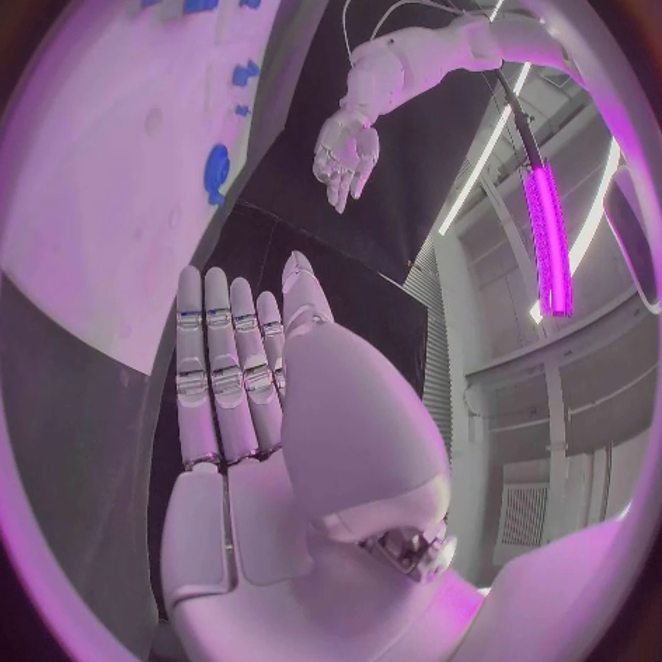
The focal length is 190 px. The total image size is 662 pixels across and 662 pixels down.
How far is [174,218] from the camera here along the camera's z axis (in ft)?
0.530

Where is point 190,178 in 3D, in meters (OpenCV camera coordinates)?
(-0.169, -0.148, 0.162)

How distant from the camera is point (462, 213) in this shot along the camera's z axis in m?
2.281

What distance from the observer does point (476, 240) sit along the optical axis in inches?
84.96

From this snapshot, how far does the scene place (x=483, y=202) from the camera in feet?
6.305

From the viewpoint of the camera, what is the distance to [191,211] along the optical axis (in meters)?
0.195

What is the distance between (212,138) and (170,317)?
0.213 meters

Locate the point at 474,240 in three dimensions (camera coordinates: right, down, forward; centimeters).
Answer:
(210.0, -105.0, 218.0)

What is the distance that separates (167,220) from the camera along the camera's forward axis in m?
0.149

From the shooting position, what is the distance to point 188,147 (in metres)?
0.132

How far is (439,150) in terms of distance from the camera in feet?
2.498

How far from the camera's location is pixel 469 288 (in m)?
1.995

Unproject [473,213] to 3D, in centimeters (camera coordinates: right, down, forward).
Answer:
(207.5, -135.5, 209.8)
